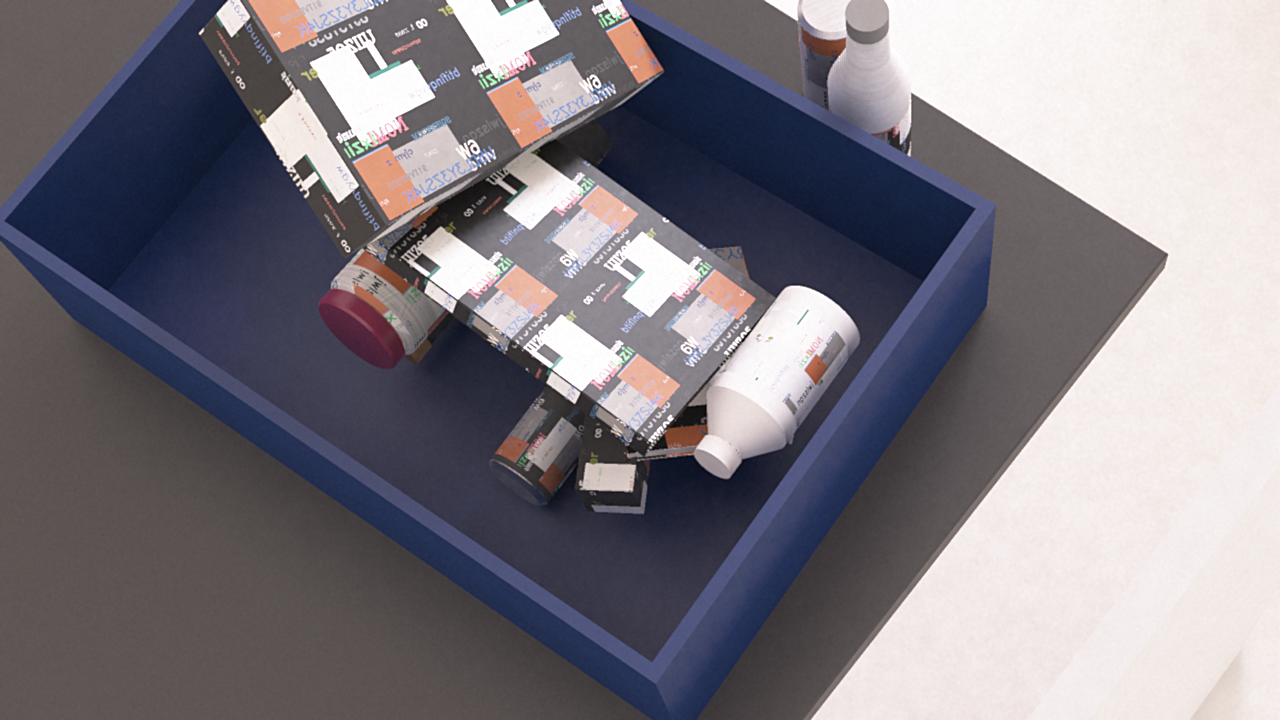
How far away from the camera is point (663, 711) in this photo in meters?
1.379

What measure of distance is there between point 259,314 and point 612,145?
1.017 feet

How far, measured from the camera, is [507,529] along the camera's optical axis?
1.520 meters

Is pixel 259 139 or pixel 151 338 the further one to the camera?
pixel 259 139

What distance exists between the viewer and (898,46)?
8.200ft

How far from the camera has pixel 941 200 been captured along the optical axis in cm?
141.5

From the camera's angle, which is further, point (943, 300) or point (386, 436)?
point (386, 436)

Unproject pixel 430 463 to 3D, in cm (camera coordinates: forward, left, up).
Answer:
(154.8, 15.8, -7.8)

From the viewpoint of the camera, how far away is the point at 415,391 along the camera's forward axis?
1572mm

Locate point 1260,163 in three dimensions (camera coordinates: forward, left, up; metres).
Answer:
(2.383, -0.723, 0.229)

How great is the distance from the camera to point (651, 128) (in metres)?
1.636

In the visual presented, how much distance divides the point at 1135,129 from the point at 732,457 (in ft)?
3.998

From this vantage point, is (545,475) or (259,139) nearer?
(545,475)

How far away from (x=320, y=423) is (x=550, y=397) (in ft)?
0.636

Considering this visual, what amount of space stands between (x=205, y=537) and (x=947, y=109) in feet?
4.024

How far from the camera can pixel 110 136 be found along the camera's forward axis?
1.533 metres

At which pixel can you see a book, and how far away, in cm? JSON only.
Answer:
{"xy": [581, 288], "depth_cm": 138.3}

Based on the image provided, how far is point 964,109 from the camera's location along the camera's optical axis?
2.456 m
